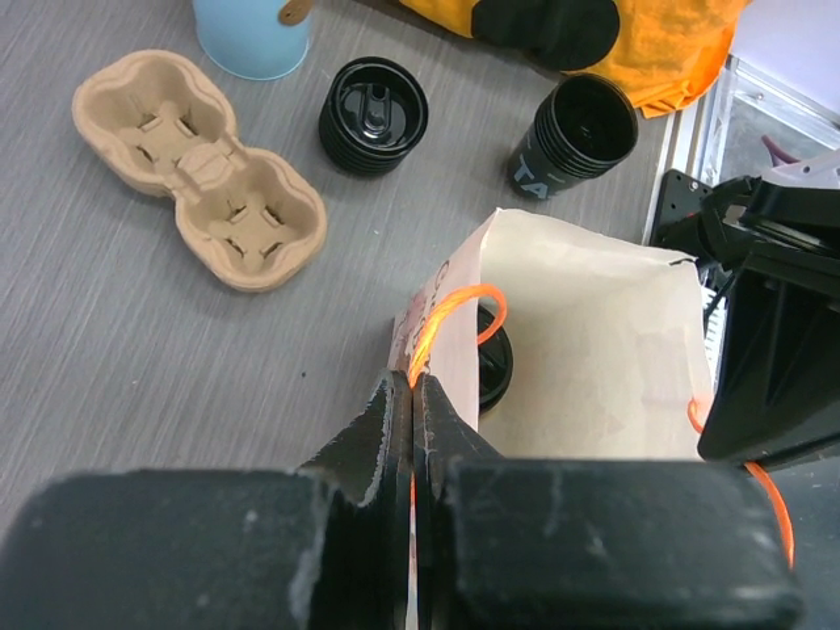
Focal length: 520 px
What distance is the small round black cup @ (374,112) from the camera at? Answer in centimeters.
about 46.5 cm
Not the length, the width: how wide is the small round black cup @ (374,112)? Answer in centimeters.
about 8.8 cm
